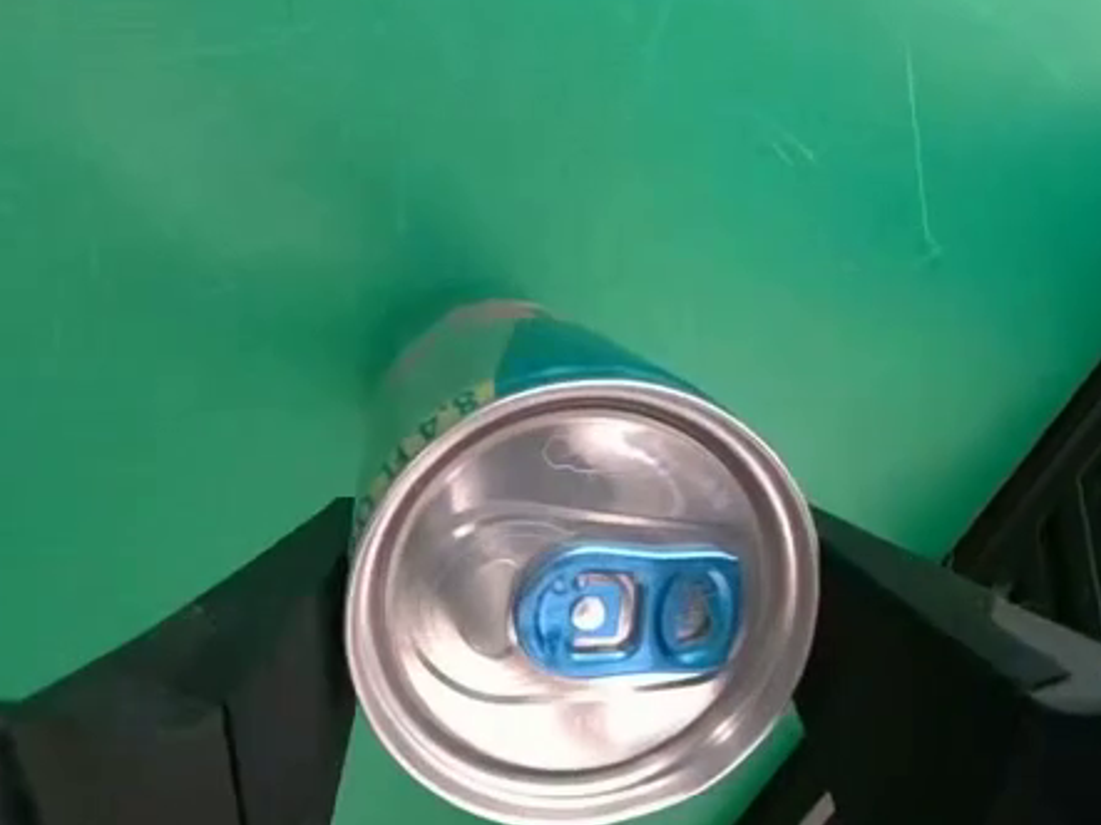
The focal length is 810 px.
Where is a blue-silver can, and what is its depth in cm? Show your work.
Location: (577, 619)
Opposite edges: (355, 531), (811, 622)
Apparent size = sqrt((811 - 355)**2 + (622 - 531)**2) = 465 px
True size ~ 5.2 cm
Depth = focal length * true size / apparent size = 810 * 5.2 / 465 = 9.1 cm
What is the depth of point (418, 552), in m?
0.086
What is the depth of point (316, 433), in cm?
21.8
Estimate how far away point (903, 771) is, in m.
0.077
